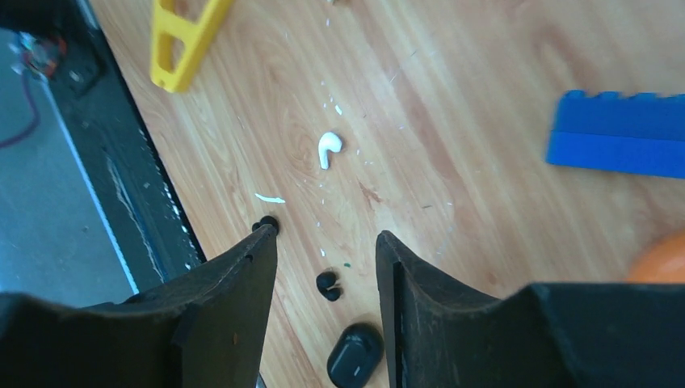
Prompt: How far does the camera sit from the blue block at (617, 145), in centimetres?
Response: Estimated at 18.7 centimetres.

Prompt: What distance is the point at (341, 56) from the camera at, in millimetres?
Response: Maybe 278 millimetres.

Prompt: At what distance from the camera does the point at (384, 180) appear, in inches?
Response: It's 11.0 inches away.

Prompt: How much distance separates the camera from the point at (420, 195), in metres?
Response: The point at (420, 195) sits about 0.268 metres away.

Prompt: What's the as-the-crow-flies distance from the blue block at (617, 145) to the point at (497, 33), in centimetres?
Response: approx 10.2 centimetres

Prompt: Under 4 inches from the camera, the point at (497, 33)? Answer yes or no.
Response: no

